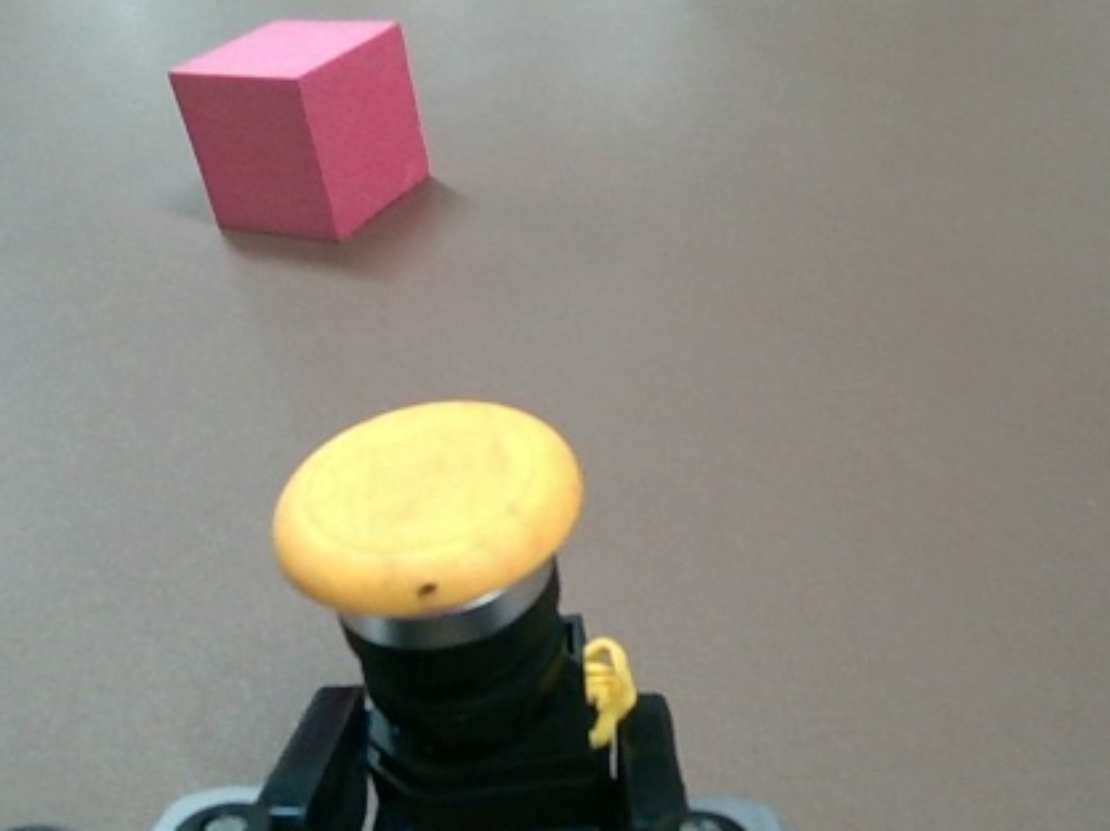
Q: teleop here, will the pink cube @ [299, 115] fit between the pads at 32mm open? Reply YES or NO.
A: NO.
